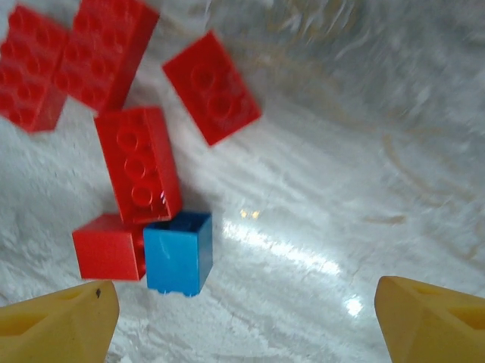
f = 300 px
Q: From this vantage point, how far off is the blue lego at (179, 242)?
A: The blue lego at (179, 242) is at a depth of 162 mm.
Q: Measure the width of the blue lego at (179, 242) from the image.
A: The blue lego at (179, 242) has a width of 40 mm.
